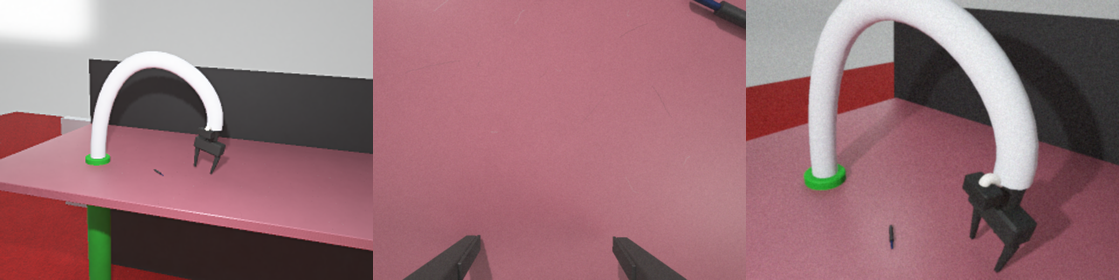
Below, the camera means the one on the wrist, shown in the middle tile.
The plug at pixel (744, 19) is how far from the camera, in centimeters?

Approx. 16.6 cm.

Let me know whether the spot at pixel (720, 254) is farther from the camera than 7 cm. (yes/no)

Yes.

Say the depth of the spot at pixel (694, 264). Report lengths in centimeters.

Approx. 16.1 cm.

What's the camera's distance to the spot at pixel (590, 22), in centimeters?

Approx. 15.4 cm.

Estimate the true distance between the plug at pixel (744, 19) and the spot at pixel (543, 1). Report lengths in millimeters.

Approx. 111 mm.

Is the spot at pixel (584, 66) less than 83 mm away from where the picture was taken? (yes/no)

No.

